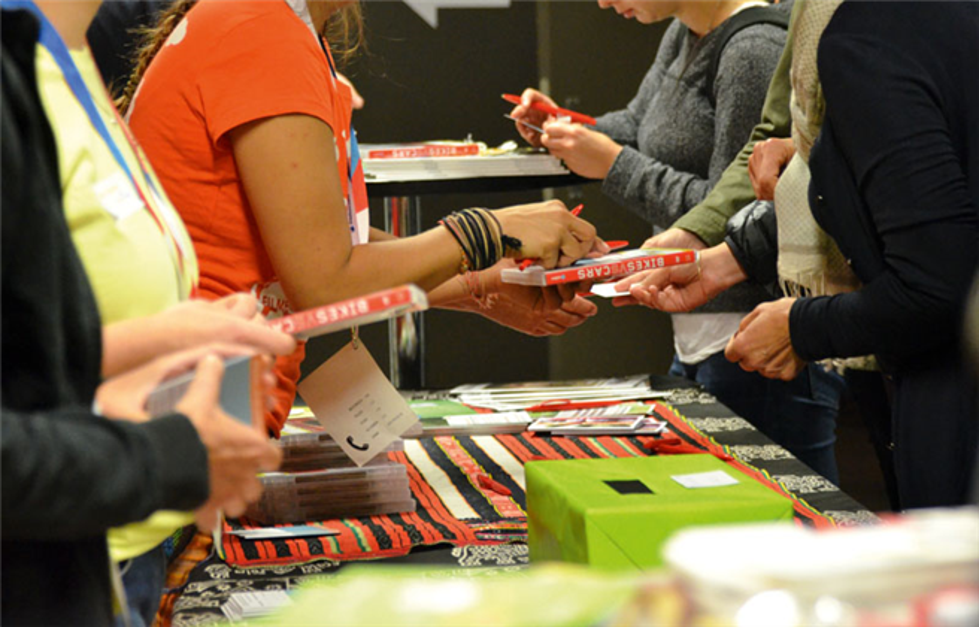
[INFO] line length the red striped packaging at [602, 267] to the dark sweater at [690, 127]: 0.56 metres
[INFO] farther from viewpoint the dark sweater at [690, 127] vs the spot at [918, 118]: the dark sweater at [690, 127]
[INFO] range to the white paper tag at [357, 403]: 1.72 metres
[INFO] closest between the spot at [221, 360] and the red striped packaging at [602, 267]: the spot at [221, 360]
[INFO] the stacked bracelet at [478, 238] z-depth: 1.73 metres
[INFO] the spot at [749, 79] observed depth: 2.23 metres
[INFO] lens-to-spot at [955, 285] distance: 1.55 metres
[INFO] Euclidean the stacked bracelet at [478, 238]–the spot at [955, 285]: 0.46 metres
